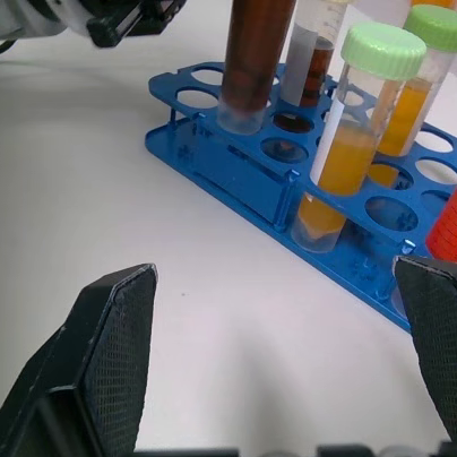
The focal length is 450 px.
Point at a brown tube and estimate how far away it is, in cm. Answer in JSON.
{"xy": [260, 22], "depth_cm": 20.7}
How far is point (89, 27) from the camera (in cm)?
19.0
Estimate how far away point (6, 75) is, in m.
0.33
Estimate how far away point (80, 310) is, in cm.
7.4
